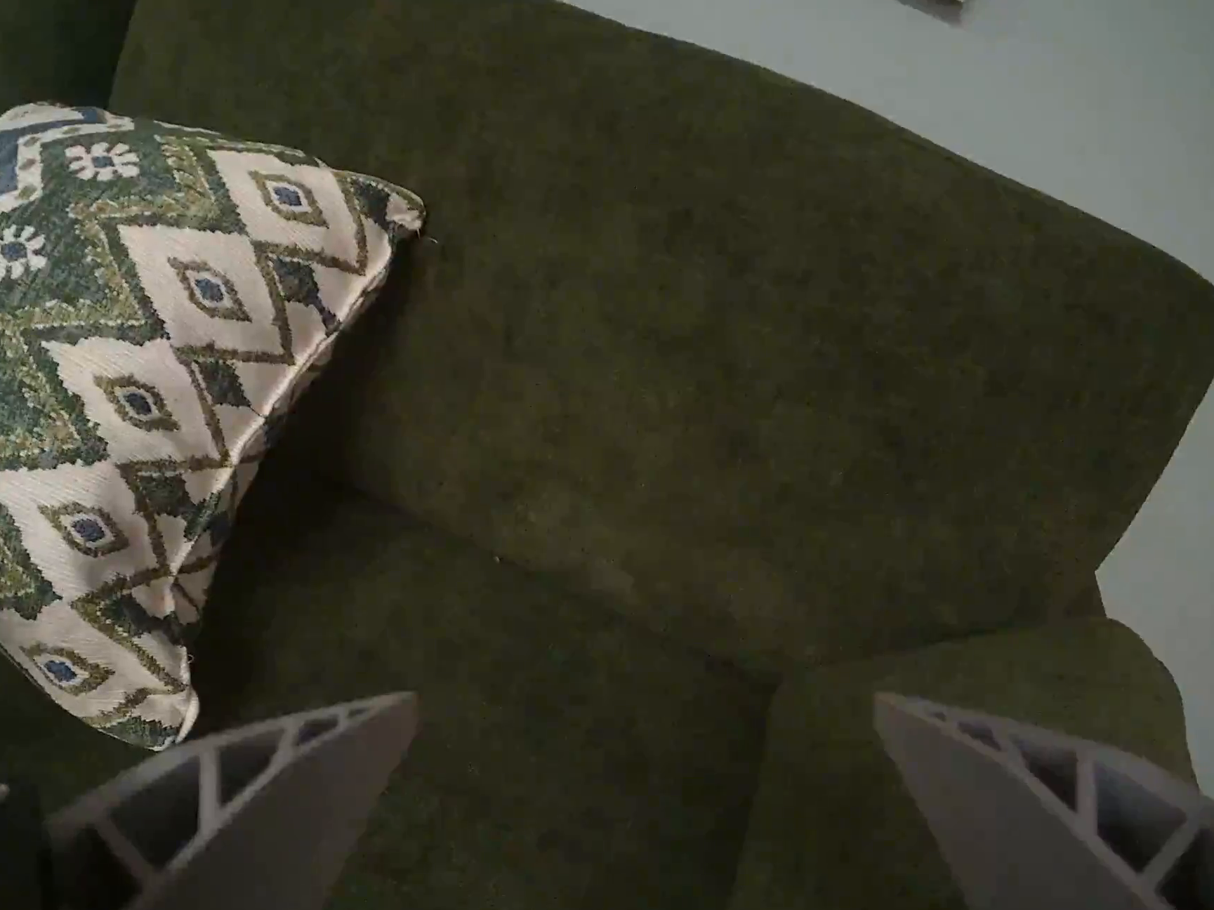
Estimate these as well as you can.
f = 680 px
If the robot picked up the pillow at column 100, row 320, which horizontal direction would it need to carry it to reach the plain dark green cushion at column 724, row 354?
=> Right
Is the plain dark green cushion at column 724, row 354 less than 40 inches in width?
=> Yes
